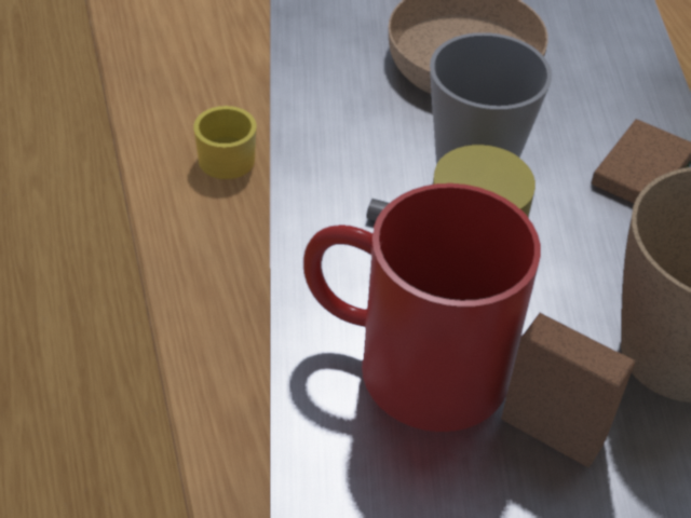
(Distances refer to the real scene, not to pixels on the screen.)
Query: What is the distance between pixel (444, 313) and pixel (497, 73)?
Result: 21.6 centimetres.
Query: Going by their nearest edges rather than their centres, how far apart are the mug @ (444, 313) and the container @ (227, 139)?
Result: 12.3 centimetres.
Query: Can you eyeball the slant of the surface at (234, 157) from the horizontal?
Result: 87°.
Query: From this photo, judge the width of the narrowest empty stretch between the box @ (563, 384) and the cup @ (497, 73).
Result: 12.8 centimetres.
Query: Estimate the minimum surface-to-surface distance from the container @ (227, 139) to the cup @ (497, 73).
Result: 10.6 centimetres.
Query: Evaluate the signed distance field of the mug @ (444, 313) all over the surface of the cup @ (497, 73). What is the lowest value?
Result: 7.5 centimetres.
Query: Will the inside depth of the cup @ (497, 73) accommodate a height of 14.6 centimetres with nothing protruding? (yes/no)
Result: No.
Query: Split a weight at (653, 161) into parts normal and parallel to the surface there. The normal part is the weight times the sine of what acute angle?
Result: 90°.
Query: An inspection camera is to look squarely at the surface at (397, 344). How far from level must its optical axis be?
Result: 0°.
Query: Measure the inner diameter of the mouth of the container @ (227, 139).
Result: 3.2 centimetres.
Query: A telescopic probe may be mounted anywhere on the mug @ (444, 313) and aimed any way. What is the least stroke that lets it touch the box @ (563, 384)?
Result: 0.4 centimetres.
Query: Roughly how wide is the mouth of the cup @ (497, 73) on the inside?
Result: 6.3 centimetres.
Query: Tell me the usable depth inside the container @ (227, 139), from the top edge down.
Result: 2.2 centimetres.
